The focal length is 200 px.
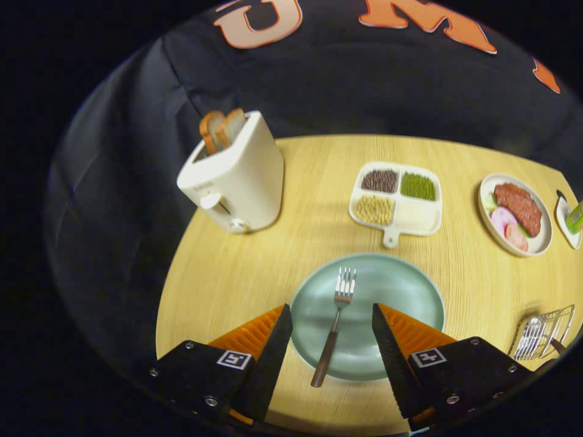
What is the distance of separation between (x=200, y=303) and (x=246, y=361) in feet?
1.07

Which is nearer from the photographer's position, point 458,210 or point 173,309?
point 458,210

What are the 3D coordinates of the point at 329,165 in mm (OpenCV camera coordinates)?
(85, -144, 448)

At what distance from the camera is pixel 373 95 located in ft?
1.35

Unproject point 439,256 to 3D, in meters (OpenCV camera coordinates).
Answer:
(0.226, 0.067, 0.240)

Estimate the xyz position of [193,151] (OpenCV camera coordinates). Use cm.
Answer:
(-42.8, -32.0, 72.6)

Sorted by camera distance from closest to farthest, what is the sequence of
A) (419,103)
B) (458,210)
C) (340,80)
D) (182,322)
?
1. (458,210)
2. (182,322)
3. (419,103)
4. (340,80)

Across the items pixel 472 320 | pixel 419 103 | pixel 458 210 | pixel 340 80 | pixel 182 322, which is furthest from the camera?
pixel 340 80

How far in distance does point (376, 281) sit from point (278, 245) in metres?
0.18

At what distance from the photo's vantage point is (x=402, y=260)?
233mm

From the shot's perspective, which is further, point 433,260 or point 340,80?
point 340,80

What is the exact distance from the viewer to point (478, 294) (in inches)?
6.90

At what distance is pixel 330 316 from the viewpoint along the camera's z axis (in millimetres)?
241

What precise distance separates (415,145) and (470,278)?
1.299 feet

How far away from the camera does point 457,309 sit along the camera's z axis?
0.18 metres

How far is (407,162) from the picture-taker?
1.250 feet

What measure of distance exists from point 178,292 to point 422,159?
653 millimetres

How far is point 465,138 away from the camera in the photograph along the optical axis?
0.36 m

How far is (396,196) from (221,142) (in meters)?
0.31

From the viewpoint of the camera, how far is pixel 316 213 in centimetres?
36.9

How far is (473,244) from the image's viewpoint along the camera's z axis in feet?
0.73

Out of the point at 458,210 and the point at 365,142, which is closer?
the point at 458,210

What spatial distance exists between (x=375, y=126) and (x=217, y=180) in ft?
1.65
